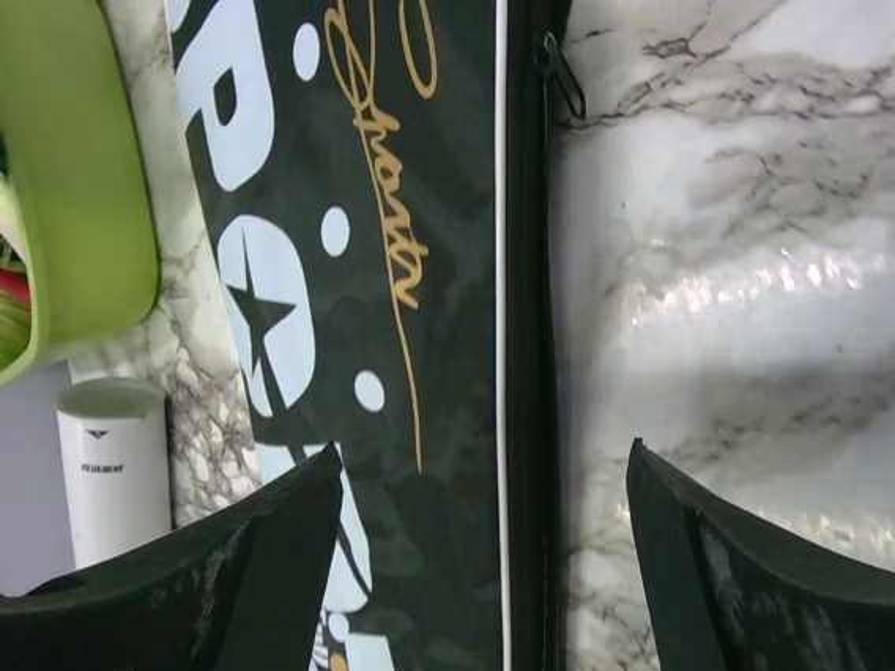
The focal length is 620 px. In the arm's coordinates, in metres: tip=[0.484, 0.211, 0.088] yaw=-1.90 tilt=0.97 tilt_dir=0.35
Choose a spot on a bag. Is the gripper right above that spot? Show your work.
Bag: pixel (366, 134)
Spot straight below the gripper: (626, 416)
Error right in the image ~ -0.084 m
Error up in the image ~ 0.092 m
Image right, in the arm's axes = (cos(yaw), sin(yaw)) = (cos(-1.90), sin(-1.90)) = (-0.323, -0.946)
Image up, in the arm's axes = (-sin(yaw), cos(yaw)) = (0.946, -0.323)
Move = error right * image right + error up * image up = -0.084 * (-0.323, -0.946) + 0.092 * (0.946, -0.323) = (0.114, 0.050) m
Target = tip + move = (0.484, 0.211) + (0.114, 0.050) = (0.598, 0.261) m
Length of the move = sqrt(0.114**2 + 0.050**2) = 0.124 m
Lined up (within 0.02 m)? 0.124 >= 0.02, so no
